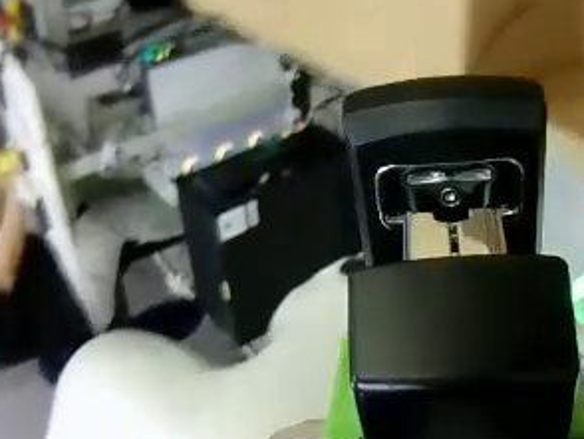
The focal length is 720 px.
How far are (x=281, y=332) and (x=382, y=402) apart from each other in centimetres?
33.1

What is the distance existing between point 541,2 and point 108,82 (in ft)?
5.77

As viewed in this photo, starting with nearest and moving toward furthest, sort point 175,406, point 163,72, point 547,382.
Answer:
point 547,382 < point 175,406 < point 163,72

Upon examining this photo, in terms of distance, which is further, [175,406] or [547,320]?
[175,406]

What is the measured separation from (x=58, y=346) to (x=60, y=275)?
290 millimetres

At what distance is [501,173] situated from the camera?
0.12 metres

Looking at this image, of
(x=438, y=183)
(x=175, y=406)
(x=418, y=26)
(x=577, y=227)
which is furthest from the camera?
(x=577, y=227)

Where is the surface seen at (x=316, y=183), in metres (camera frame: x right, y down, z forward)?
(0.065, -0.095, 1.939)

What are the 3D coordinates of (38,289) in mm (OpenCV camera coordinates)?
(-860, 234, 2356)

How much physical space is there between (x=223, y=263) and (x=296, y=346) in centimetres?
148.8

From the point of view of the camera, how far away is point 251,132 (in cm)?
212.6

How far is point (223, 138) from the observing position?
6.878 ft

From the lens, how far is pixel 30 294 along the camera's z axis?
7.719 feet

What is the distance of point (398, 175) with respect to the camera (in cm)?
12.9

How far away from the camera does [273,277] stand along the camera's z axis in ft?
6.51

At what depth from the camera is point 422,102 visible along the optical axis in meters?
0.12

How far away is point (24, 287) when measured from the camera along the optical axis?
2343 mm

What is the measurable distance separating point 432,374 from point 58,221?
207.0cm

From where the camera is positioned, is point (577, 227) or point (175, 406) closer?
point (175, 406)

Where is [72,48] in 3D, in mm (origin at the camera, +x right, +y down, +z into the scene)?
(-554, -413, 1721)

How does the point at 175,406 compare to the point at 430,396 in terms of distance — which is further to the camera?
the point at 175,406

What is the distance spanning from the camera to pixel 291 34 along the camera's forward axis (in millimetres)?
339

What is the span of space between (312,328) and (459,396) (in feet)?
1.08
